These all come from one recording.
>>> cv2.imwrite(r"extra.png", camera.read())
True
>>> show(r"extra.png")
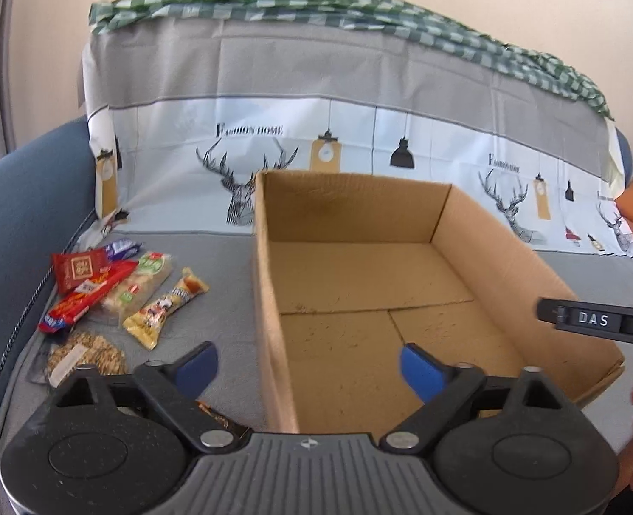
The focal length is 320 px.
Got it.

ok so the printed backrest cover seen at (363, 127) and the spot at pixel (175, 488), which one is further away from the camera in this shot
The printed backrest cover seen at (363, 127)
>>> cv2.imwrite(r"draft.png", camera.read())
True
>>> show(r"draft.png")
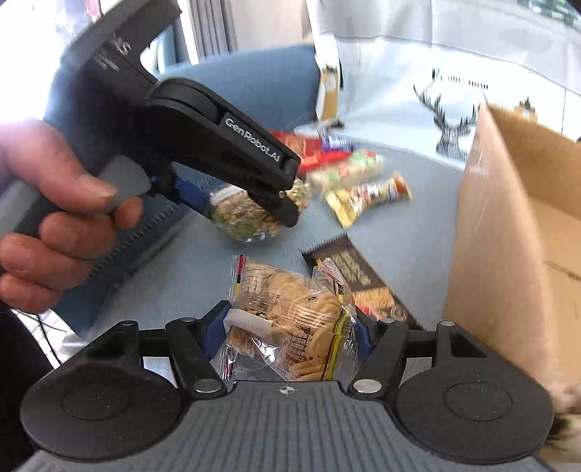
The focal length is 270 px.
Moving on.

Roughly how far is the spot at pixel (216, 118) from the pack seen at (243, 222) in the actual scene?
About 10.3 centimetres
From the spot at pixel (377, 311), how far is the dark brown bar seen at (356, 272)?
About 4.0 centimetres
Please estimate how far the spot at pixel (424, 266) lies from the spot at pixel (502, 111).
About 22.1 centimetres
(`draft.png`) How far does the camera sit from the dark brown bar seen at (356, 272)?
About 21.9 centimetres
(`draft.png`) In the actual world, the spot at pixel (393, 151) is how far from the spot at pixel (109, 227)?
About 42.1 centimetres
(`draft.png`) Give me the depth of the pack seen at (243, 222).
About 20.8 centimetres
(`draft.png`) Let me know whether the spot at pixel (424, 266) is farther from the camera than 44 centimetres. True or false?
False
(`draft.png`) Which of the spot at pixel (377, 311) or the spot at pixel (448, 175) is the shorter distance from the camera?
The spot at pixel (377, 311)
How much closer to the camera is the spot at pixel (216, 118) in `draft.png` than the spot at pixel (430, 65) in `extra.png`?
46.9 centimetres
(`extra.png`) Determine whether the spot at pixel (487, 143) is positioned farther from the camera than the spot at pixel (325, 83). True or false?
True
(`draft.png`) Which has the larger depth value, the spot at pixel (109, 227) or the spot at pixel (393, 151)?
The spot at pixel (393, 151)
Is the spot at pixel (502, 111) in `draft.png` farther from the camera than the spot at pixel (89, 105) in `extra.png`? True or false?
False
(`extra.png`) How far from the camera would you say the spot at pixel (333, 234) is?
About 43.4 centimetres
